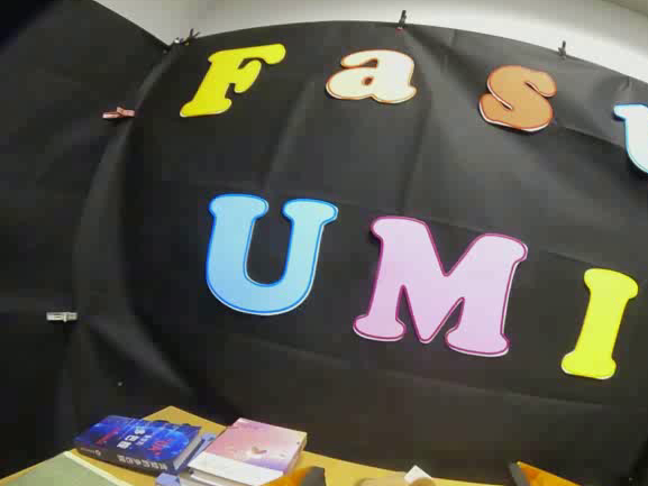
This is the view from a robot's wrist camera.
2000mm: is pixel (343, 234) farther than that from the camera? no
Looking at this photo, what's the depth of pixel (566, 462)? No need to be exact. The camera sees pixel (566, 462) at a depth of 618mm.
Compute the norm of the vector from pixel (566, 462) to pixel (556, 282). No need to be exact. Pixel (566, 462) and pixel (556, 282) are 557mm apart.
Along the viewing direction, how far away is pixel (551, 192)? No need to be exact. In camera coordinates, pixel (551, 192) has a depth of 801mm.
